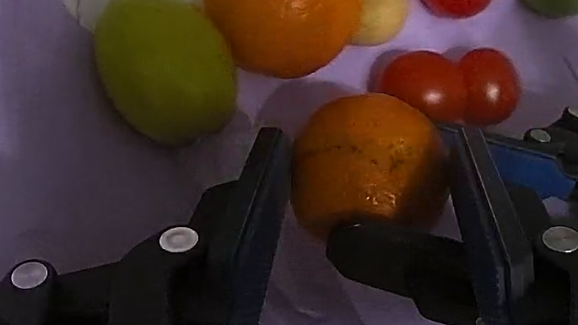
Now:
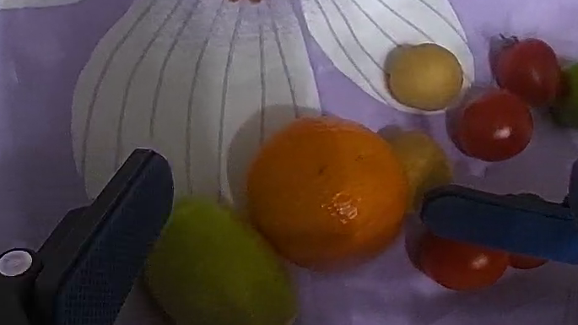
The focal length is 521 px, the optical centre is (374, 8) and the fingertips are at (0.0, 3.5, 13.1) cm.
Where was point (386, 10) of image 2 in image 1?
out of view
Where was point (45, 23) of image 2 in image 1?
out of view
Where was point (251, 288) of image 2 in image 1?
[192, 66]
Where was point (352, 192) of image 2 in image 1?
out of view
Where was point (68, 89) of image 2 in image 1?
out of view
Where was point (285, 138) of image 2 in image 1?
out of view
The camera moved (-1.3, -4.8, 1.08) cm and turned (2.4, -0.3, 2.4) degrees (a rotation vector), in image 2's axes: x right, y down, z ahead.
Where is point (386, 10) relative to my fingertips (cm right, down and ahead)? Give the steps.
Same point in image 1: out of view, so can't triangulate
Estimated depth ≈ 21.6 cm
Right of the camera = (x - centre x) × depth / focal length = (386 - 374) × 21.6 / 521 = 0.5 cm
Down from the camera = (y - centre y) × depth / focal length = (10 - 8) × 21.6 / 521 = 0.1 cm
Offset = (right, down, depth) - fingertips = (0.5, 0.1, 21.6) - (0.0, 3.5, 13.1) = (0.5, -3.4, 8.5) cm
If I closed now, would that point be between the fingertips? no
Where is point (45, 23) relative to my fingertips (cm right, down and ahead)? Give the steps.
Same point in image 1: out of view, so can't triangulate
Estimated depth ≈ 12.4 cm
Right of the camera ≈ -9.2 cm
Down from the camera ≈ 0.4 cm
Offset = (right, down, depth) - fingertips = (-9.2, 0.4, 12.4) - (0.0, 3.5, 13.1) = (-9.2, -3.1, -0.7) cm
If I closed now, would that point be between the fingertips? no
